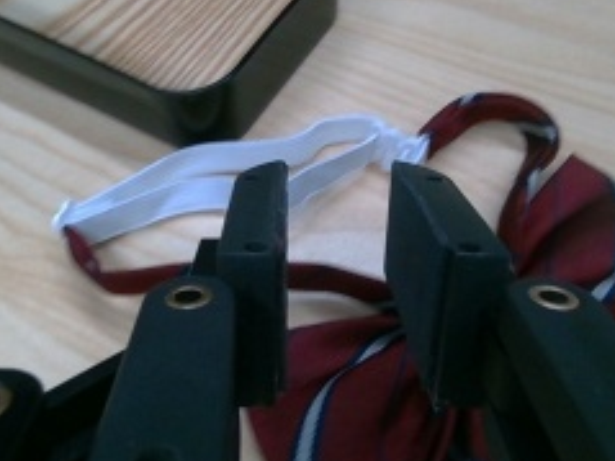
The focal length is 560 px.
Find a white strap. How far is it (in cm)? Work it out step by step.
Location: (186, 184)
Edges: (58, 213), (429, 139)
Size in pixels = sqrt((429 - 58)^2 + (213 - 139)^2) = 378 px
Actual size: about 11.2 cm
Depth = focal length * actual size / size in pixels = 560 * 11.2 / 378 = 16.6 cm
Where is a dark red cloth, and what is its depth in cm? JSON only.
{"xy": [356, 436], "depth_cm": 12.6}
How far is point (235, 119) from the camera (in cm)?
18.1
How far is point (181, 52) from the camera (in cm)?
20.4
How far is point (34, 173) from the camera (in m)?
0.188
